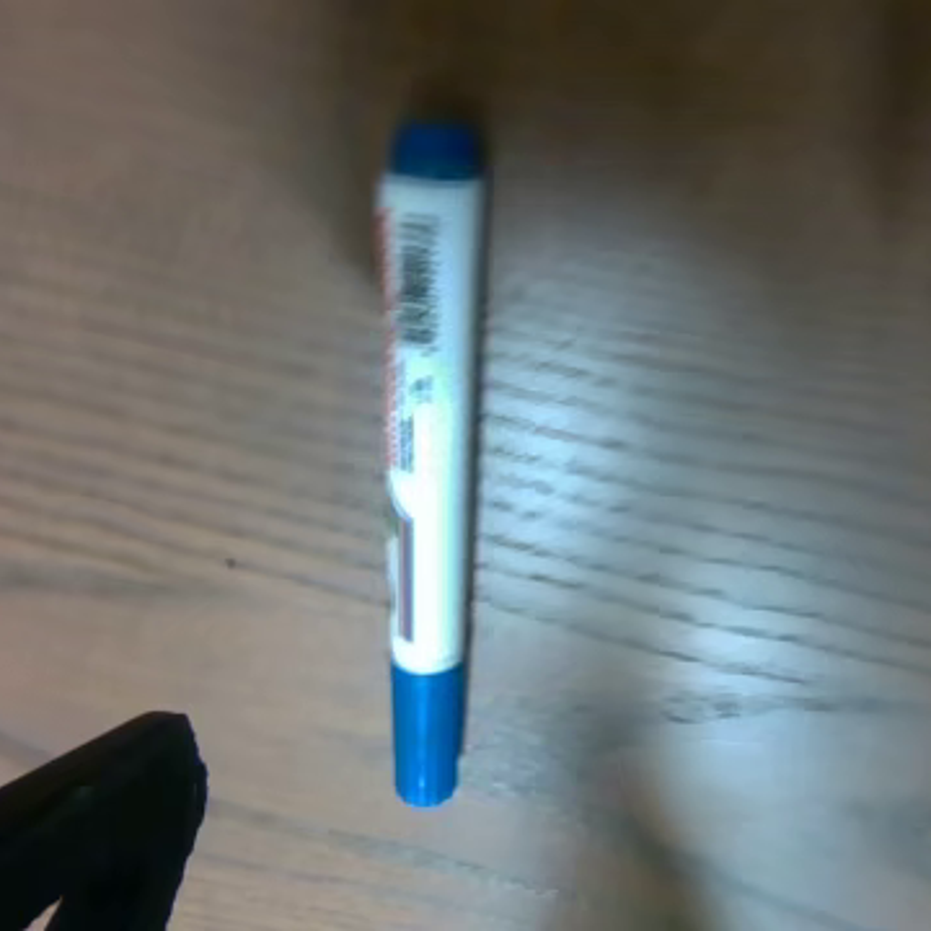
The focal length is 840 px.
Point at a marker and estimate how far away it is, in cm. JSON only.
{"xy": [435, 171], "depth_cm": 12.5}
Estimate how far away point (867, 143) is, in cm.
13.2
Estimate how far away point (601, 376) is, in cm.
15.2
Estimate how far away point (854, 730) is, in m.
0.182
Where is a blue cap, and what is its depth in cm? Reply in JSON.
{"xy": [430, 696], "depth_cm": 16.7}
